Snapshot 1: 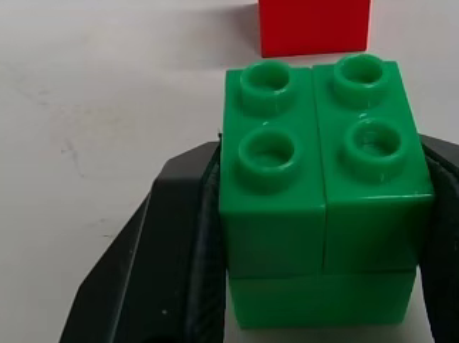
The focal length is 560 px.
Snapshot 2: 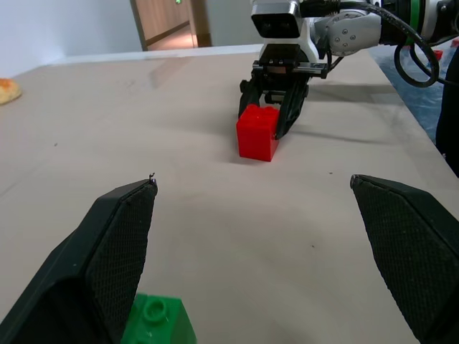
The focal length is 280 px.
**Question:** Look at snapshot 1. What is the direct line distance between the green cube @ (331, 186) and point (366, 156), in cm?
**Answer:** approximately 0.6 cm

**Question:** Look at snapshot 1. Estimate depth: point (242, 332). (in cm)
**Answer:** approximately 9.7 cm

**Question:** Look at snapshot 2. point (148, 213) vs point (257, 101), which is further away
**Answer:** point (257, 101)

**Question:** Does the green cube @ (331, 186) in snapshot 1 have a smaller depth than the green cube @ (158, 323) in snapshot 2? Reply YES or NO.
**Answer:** YES

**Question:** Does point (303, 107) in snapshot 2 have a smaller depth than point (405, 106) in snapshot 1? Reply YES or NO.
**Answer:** NO

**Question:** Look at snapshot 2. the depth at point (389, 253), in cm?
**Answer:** approximately 7.9 cm

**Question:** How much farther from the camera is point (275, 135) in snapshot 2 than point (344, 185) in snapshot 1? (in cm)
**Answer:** 17.1 cm

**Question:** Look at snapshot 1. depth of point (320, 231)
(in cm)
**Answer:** approximately 8.2 cm

